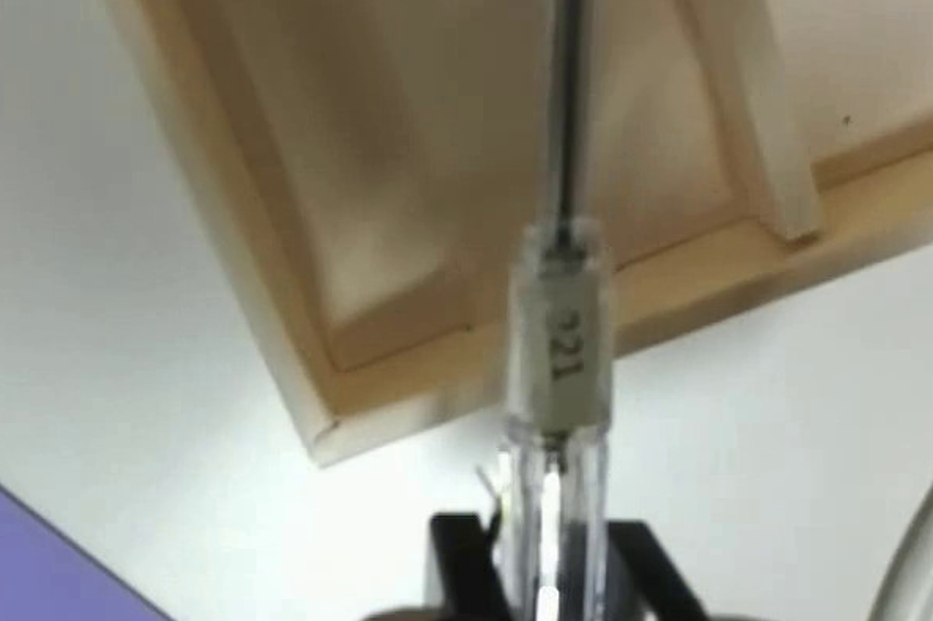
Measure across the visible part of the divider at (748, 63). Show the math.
Real size ≈ 1.3 cm
Edge pixels: (705, 77), (780, 54)
Size in the image = √((780 − 705)² + (77 − 54)²) = 78 px
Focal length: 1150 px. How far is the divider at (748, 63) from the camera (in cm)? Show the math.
Depth = focal length × real size / size in the image = 1150 × 1.3 / 78 = 19.2 cm
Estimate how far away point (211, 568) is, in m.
0.239
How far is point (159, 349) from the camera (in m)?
0.222
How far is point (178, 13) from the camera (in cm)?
19.7
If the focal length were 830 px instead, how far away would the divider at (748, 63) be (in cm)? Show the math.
Depth = focal length × real size / size in the image = 830 × 1.3 / 78 = 13.8 cm
